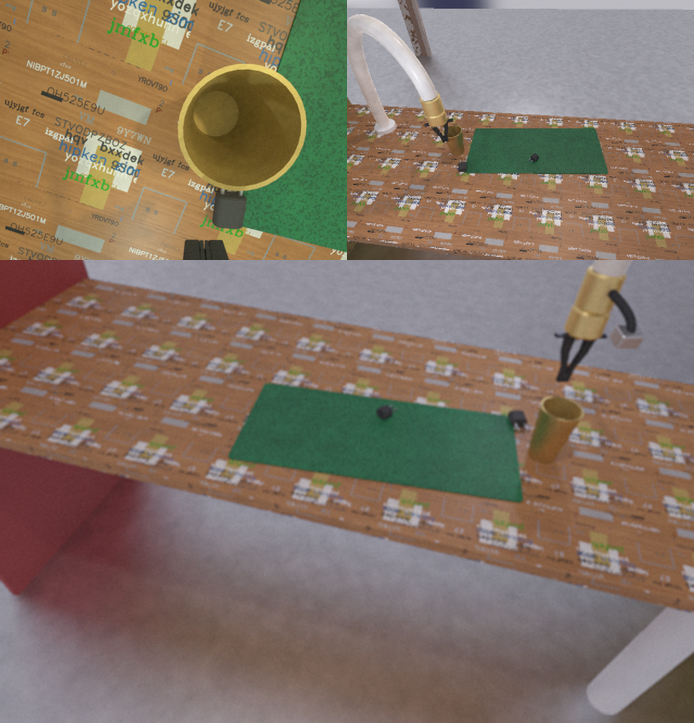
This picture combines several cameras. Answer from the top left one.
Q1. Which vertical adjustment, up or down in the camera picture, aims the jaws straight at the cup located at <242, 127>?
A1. Looks like up.

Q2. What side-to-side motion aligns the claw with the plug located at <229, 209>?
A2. About 3.4 centimetres to the right.

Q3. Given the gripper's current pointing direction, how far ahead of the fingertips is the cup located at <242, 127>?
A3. 10.6 centimetres along the approach axis.

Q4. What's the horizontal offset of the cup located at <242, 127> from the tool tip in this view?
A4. 4.3 centimetres to the right or so.

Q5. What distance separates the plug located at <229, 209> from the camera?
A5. Around 24.4 centimetres.

